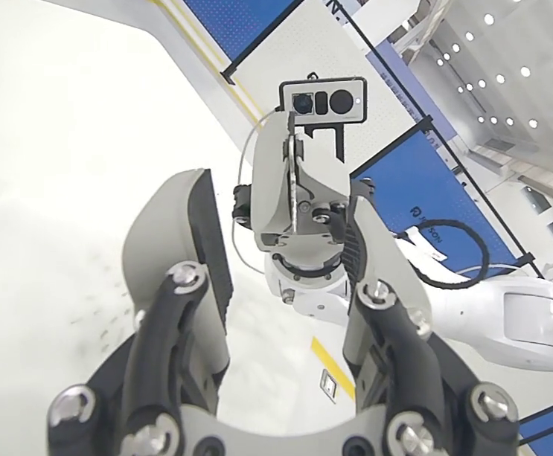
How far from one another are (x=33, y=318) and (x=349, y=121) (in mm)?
263

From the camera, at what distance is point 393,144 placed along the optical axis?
9.557 ft

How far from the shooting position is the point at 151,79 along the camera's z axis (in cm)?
56.1

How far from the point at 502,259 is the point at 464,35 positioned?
4984mm

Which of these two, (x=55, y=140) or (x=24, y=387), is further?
(x=55, y=140)

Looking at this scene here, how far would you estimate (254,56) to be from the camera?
2.999m

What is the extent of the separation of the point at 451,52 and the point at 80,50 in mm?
7208

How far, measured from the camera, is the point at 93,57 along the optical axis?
0.461 metres

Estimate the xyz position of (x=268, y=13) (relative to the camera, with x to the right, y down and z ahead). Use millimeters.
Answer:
(-70, -1768, 2813)

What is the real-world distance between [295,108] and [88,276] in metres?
0.214

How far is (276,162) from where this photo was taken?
16.0 cm

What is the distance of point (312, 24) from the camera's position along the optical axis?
2.771 meters

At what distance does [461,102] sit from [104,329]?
24.426ft

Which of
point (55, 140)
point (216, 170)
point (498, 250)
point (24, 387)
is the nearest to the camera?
point (24, 387)

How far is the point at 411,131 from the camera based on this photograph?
2825 millimetres

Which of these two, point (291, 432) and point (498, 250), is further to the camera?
point (498, 250)

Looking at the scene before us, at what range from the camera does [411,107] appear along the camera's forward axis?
9.274 feet

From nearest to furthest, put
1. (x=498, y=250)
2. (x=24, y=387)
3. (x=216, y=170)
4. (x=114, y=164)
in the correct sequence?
(x=24, y=387)
(x=114, y=164)
(x=216, y=170)
(x=498, y=250)

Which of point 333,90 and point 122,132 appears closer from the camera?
point 333,90

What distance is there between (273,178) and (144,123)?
1.264 feet

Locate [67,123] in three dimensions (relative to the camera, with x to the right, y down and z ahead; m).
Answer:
(-0.216, -0.108, 0.364)

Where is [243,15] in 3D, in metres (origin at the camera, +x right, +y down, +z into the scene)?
(-0.276, -1.776, 2.864)

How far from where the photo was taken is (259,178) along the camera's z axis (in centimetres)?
16.4
